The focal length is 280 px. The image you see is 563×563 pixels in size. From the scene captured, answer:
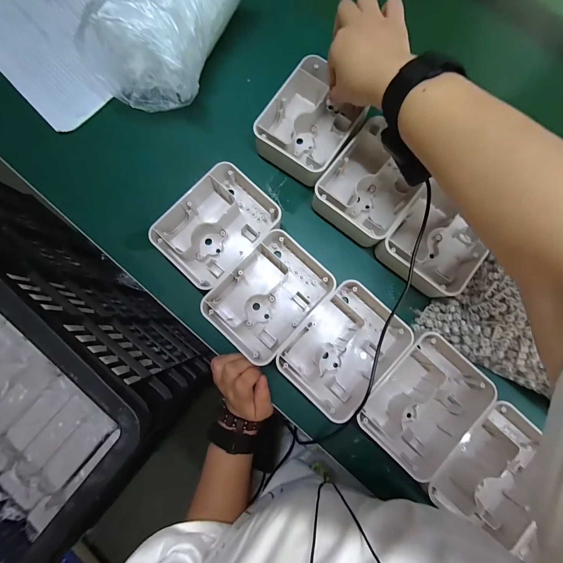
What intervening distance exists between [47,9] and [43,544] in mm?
624

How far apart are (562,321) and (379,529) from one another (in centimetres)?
19.3

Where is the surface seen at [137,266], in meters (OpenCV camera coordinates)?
(-0.180, -0.018, 0.349)

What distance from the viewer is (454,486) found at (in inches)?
11.35

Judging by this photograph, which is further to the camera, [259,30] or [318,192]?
[259,30]

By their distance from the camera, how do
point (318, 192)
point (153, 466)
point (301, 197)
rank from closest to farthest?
point (318, 192) → point (301, 197) → point (153, 466)

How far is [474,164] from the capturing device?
189 mm

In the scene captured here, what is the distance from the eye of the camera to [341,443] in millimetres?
322

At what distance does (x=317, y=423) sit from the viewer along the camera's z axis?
1.072 ft

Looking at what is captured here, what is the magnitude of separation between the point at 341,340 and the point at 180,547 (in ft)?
0.824

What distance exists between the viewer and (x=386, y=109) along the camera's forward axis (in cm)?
24.2

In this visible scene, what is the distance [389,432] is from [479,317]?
0.160m

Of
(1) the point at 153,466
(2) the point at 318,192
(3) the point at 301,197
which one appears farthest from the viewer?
(1) the point at 153,466

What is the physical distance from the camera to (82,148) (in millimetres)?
371

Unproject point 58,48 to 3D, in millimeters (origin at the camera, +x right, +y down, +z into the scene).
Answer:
(-306, -319, 383)

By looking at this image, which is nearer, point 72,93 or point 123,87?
point 123,87

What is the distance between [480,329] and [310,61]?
1.183 feet

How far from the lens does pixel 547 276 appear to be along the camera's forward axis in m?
0.167

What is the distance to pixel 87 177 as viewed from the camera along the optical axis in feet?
1.200

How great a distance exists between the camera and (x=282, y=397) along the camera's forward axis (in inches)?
12.96

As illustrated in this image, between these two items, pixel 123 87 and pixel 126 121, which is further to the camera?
pixel 126 121

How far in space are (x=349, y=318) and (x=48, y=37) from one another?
555 millimetres

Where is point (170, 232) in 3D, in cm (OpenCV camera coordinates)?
(-13.2, -5.8, 33.1)
